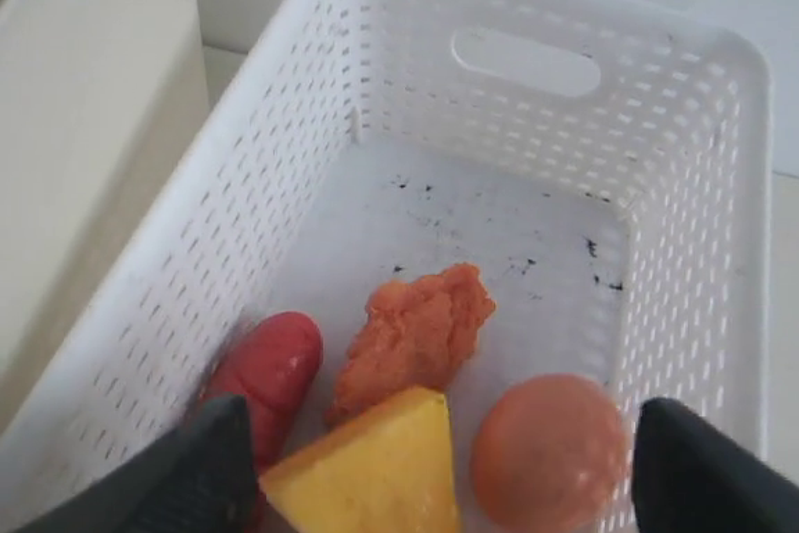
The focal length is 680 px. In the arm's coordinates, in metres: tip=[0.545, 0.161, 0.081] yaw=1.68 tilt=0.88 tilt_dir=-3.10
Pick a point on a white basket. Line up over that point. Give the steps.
White basket: pixel (666, 131)
Spot straight below the gripper: (420, 506)
Offset right in the image ≈ 0.085 m
Offset up in the image ≈ 0.129 m
Image right, in the arm's axes = (cos(yaw), sin(yaw)) = (cos(1.68), sin(1.68)) = (-0.109, 0.994)
Image up, in the arm's axes = (-sin(yaw), cos(yaw)) = (-0.994, -0.109)
Move = offset right · image right + offset up · image up = 0.085 · (-0.109, 0.994) + 0.129 · (-0.994, -0.109) = (-0.137, 0.070) m
Target = tip + move = (0.545, 0.161) + (-0.137, 0.070) = (0.408, 0.231) m
Length of the move = √((-0.137)² + 0.070²) = 0.154 m
Already lined up (within 0.02 m)? 0.154 ≥ 0.02, so no
